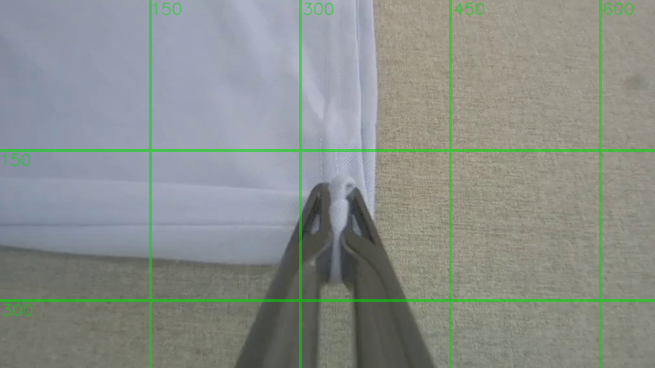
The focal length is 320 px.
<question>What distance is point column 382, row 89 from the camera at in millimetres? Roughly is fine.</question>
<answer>174 mm.</answer>
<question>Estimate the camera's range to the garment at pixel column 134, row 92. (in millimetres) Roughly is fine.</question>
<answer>171 mm.</answer>
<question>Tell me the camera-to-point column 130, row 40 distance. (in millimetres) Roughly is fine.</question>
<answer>184 mm.</answer>
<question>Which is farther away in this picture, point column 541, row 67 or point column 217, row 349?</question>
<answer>Point column 541, row 67.</answer>
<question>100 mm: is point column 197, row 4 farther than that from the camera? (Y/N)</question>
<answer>Y.</answer>
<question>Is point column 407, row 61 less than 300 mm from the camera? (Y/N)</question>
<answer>Y.</answer>
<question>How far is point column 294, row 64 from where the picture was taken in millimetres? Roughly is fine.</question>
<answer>177 mm.</answer>
